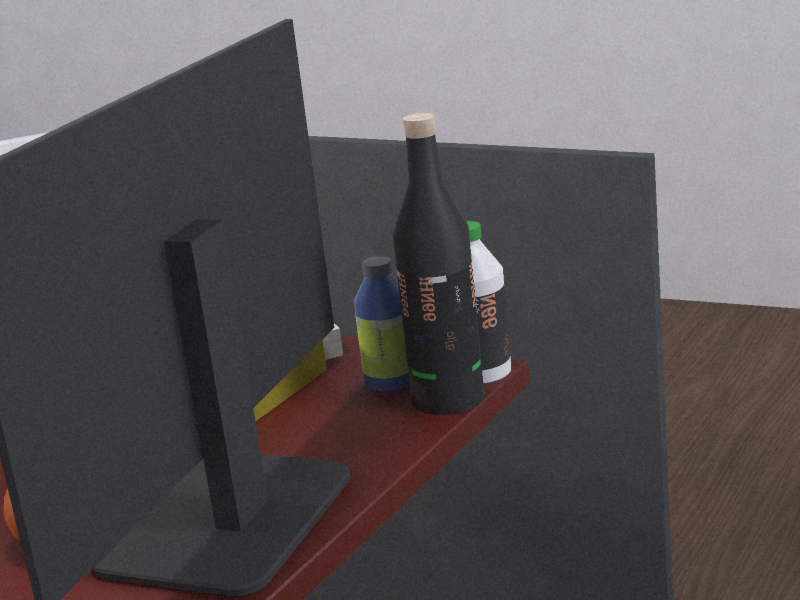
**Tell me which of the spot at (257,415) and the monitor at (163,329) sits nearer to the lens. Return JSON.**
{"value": "monitor at (163,329)"}

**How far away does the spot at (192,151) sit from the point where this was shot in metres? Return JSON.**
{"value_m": 1.16}

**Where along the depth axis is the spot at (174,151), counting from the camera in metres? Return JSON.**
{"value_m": 1.14}

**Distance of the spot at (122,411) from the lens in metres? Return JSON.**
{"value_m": 1.08}

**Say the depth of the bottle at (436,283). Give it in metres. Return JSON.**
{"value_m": 1.35}

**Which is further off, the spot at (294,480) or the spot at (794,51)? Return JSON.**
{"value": "spot at (794,51)"}

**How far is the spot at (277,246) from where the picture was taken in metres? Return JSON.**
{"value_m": 1.32}

